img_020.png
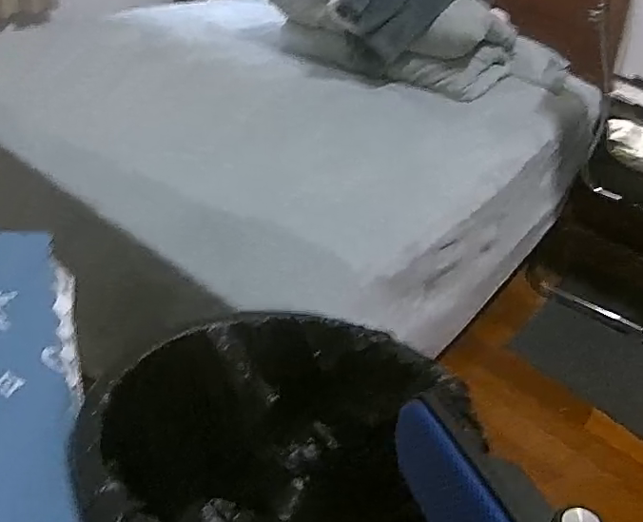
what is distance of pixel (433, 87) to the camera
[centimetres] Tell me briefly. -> Maybe 161.5 cm.
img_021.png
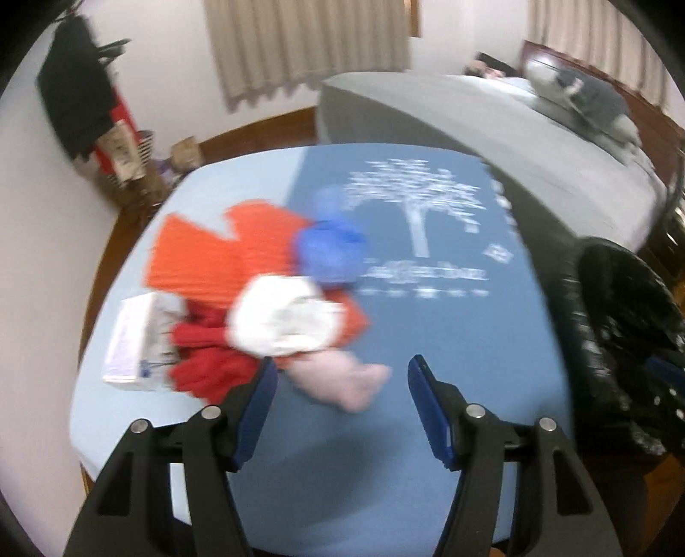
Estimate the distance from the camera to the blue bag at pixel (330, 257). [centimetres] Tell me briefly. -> Roughly 20.3 cm from the viewpoint.
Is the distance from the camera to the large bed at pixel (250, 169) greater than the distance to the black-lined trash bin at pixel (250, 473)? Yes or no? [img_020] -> Yes
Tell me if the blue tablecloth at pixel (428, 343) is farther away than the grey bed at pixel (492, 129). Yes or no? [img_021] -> No
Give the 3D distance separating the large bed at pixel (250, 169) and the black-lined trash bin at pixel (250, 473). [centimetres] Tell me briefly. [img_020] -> 57.9 cm
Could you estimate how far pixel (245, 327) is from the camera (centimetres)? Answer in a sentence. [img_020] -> That's 59.5 cm.
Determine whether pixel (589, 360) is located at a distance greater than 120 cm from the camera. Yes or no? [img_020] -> Yes
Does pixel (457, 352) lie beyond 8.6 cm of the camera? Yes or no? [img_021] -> Yes
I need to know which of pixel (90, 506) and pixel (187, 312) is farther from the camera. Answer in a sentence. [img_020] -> Pixel (187, 312) is more distant.
